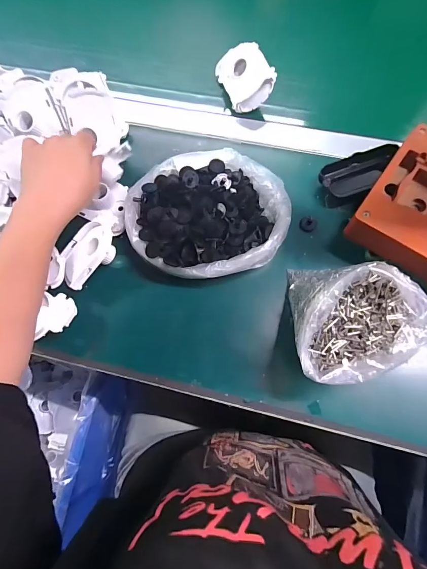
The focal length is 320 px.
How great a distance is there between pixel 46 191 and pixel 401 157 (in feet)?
1.244

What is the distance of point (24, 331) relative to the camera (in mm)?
303

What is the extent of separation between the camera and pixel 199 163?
0.407 metres

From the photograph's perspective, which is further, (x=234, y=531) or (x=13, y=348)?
(x=13, y=348)

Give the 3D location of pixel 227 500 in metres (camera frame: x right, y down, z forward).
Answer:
(0.010, 0.148, 0.223)

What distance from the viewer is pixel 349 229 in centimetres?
39.5

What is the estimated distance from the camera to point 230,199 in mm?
403

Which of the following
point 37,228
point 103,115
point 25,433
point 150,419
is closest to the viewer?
point 25,433

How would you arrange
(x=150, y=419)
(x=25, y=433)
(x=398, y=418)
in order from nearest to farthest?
(x=25, y=433)
(x=398, y=418)
(x=150, y=419)

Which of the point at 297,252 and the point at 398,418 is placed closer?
the point at 398,418

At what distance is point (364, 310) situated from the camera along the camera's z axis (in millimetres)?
309

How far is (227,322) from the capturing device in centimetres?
39.2

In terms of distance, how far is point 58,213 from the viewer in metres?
0.318

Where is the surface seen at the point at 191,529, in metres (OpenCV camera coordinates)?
(-0.013, 0.147, 0.196)

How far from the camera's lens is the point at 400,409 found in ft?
1.147

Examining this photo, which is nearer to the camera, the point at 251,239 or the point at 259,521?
the point at 259,521

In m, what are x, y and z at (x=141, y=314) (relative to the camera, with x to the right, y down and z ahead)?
(-0.090, 0.038, 0.404)

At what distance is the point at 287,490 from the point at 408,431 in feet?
0.509

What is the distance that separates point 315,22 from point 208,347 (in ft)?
3.904

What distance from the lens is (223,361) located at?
0.380 metres

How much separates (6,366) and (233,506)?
220 mm

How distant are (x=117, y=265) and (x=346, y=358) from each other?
0.288 meters

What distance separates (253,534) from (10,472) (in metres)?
0.179
